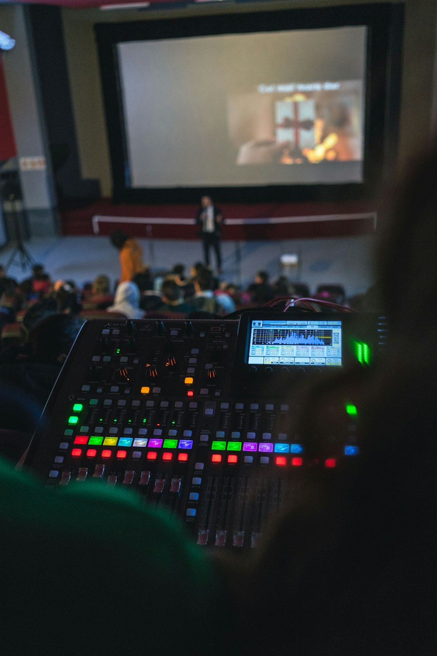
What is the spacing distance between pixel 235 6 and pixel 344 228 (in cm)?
463

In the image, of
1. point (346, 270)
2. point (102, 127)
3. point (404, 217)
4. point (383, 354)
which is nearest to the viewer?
point (404, 217)

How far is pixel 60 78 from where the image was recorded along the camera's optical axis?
11.1 metres

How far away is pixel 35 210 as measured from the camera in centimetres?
1084

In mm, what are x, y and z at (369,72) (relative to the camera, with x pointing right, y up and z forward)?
(2823, 4776, 10453)

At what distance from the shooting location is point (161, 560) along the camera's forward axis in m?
0.52

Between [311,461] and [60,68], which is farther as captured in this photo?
[60,68]

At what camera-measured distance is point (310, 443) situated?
0.92 metres

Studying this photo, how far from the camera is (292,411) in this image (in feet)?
3.52

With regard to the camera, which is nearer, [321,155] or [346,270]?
[346,270]

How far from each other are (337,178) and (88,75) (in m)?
5.67

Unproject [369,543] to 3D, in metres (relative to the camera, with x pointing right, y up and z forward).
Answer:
(0.20, -0.29, 0.76)

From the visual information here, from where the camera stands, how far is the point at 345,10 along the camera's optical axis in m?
10.1

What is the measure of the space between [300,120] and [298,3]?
2.03m

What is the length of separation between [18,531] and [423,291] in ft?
1.47

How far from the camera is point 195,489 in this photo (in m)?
1.00

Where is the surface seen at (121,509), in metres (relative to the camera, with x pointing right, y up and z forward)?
(-0.09, -0.17, 0.53)

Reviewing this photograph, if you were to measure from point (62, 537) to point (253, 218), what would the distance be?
10057 millimetres

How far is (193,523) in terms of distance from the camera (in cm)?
95

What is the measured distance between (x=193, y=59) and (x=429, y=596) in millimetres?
11831

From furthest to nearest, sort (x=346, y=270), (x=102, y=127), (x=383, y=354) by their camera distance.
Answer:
(x=102, y=127) → (x=346, y=270) → (x=383, y=354)

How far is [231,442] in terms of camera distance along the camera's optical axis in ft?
3.44

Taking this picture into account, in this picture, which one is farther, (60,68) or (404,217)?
(60,68)
